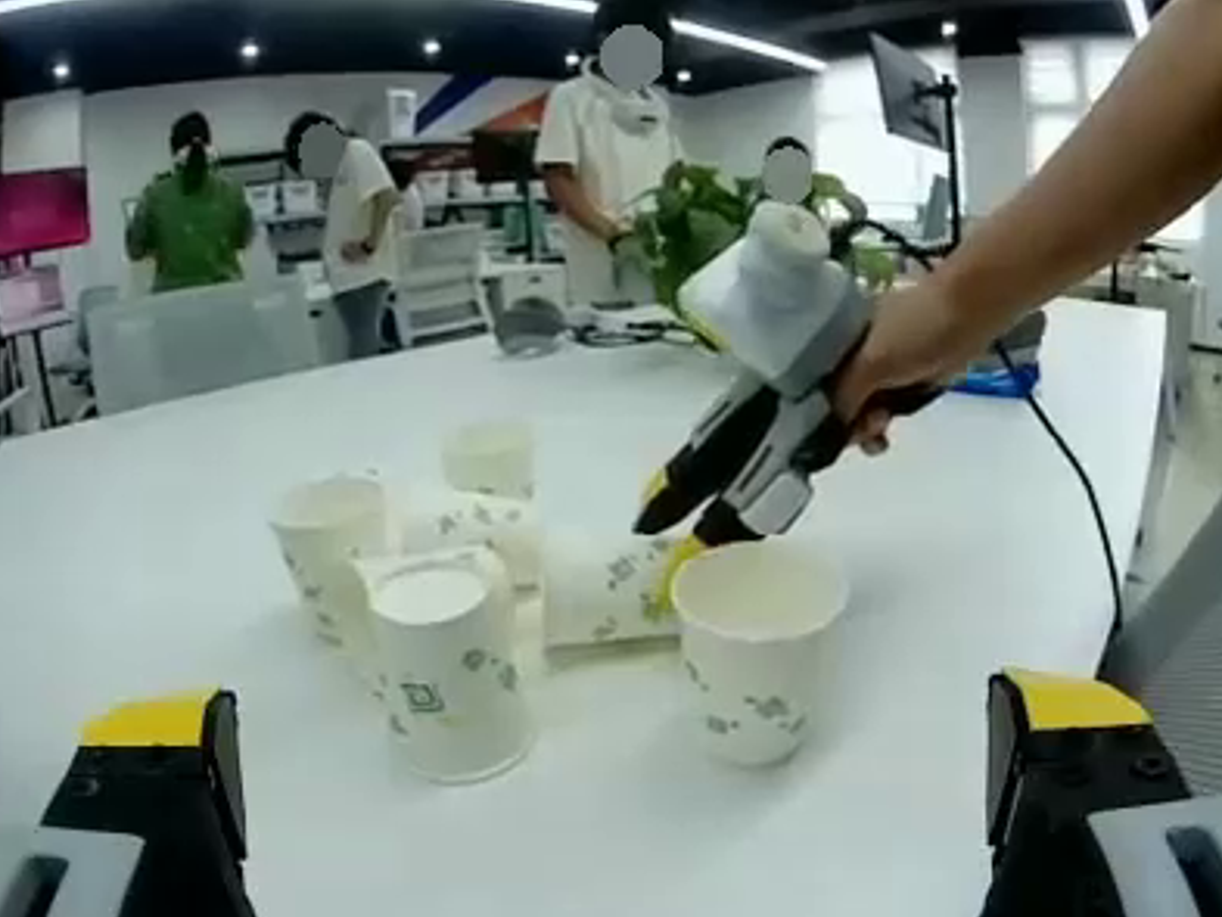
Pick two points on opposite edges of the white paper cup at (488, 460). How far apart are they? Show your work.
Real size ≈ 6.2 cm
Endpoints: (443, 460), (533, 460)
Size in pixels = 533 - 443 = 90 px
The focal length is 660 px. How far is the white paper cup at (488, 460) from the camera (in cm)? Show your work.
Depth = focal length * real size / size in pixels = 660 * 6.2 / 90 = 45.5 cm
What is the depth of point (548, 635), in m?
0.33
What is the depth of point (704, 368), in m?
0.99
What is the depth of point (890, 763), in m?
0.24
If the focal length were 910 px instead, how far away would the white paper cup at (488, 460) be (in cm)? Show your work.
Depth = focal length * real size / size in pixels = 910 * 6.2 / 90 = 62.7 cm
